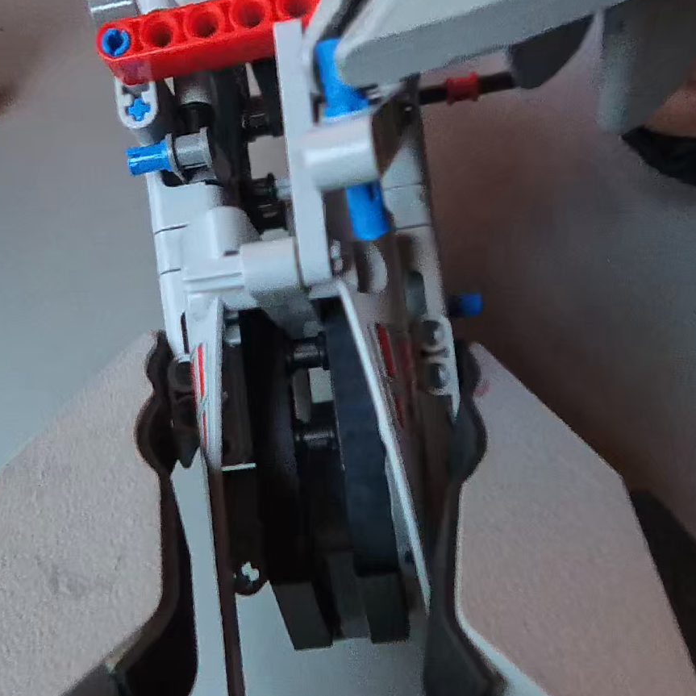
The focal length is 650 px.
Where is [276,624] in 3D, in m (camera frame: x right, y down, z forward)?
(-0.020, 0.076, 0.170)

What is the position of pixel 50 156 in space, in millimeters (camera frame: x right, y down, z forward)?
(-102, -64, 223)

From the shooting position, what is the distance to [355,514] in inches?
4.29

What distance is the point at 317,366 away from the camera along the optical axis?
122 millimetres

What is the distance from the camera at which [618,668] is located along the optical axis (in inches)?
2.62

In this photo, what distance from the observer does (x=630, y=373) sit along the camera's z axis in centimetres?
19.5

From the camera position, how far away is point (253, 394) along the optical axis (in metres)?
0.116

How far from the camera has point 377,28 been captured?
0.079m

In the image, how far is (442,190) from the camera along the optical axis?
0.217 metres

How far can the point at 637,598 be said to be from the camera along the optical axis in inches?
2.95

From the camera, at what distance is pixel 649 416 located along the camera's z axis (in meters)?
0.190
